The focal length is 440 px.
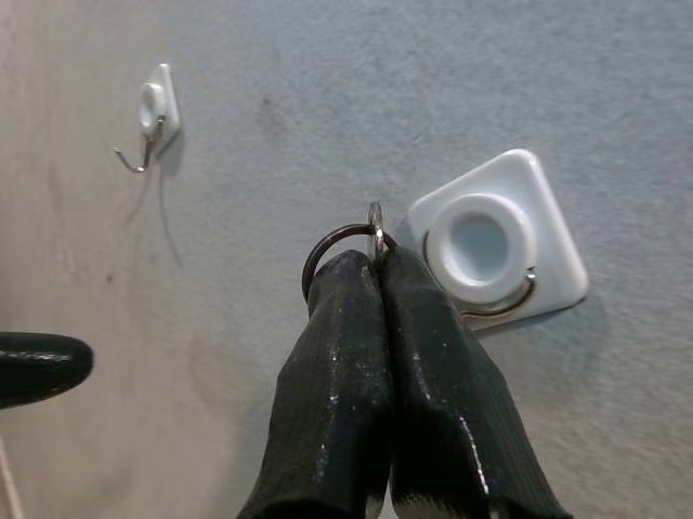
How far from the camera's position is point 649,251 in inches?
3.88

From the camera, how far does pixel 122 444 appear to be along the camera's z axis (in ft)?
1.236

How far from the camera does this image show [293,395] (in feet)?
0.197

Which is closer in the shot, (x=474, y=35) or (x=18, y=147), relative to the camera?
(x=474, y=35)

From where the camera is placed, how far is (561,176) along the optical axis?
0.110 metres

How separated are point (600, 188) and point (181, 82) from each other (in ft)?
0.731

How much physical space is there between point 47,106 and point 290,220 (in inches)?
16.34

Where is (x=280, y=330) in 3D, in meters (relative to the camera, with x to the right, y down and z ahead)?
(-0.029, 0.034, 0.199)

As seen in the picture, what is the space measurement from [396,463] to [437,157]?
95 mm

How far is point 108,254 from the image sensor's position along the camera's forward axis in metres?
0.356

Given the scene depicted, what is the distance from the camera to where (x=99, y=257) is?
1.232 feet

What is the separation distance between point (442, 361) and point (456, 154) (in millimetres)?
84

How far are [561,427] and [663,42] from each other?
0.312ft

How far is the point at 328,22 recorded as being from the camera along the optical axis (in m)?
0.160

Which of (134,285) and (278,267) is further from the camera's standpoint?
(134,285)

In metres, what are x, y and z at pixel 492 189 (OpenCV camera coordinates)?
(0.040, -0.018, 0.118)

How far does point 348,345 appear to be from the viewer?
0.063 m

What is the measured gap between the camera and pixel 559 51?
10.6 centimetres

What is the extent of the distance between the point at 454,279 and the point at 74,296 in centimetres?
44.5

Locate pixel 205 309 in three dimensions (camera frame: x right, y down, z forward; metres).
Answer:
(-0.080, 0.031, 0.248)

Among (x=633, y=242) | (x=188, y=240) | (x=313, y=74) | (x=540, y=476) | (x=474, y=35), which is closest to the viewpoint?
(x=540, y=476)

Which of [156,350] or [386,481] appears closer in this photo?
[386,481]

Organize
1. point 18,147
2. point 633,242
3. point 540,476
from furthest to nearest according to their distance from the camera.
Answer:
point 18,147, point 633,242, point 540,476
